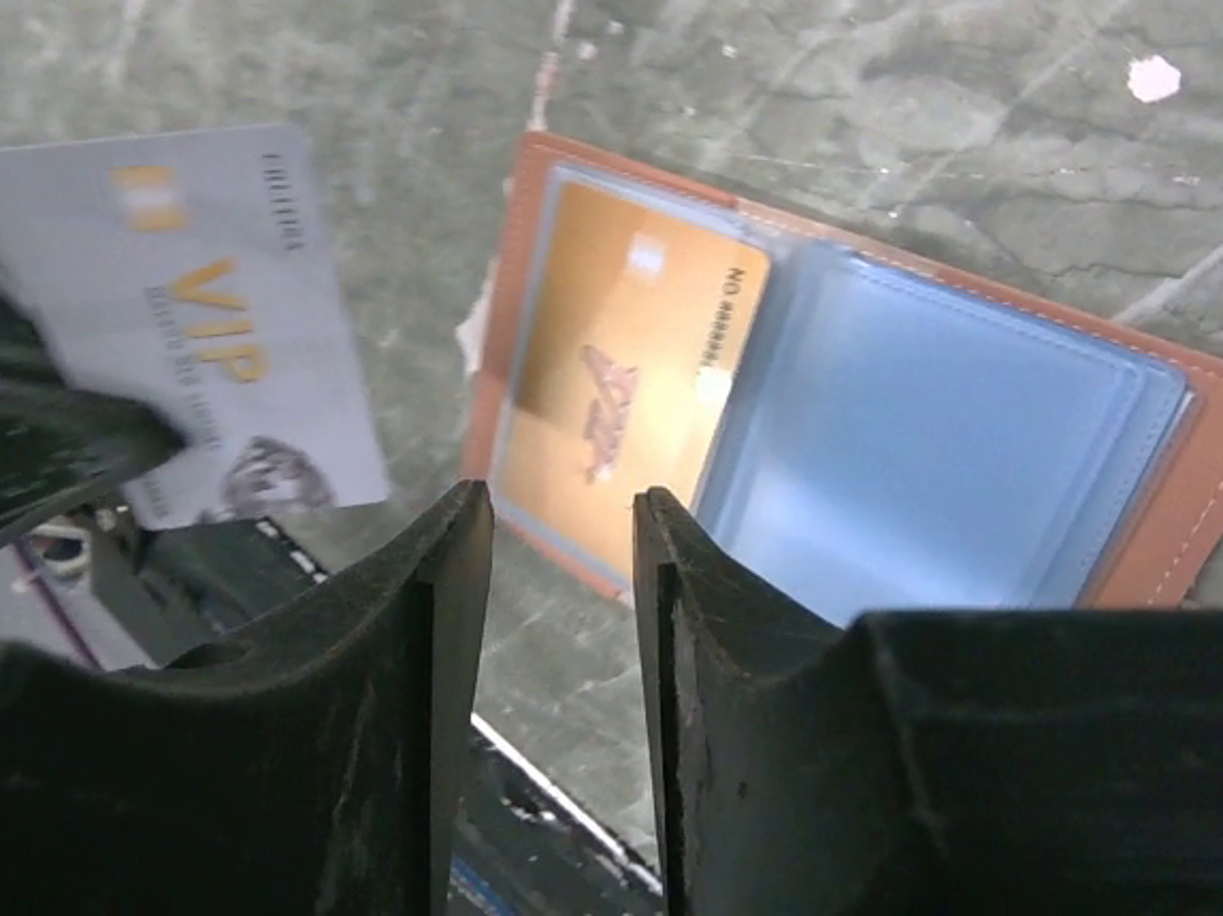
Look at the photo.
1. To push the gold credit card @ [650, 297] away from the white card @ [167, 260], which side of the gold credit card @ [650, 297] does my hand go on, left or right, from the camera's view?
left
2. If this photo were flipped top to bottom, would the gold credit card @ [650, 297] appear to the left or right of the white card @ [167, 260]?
right
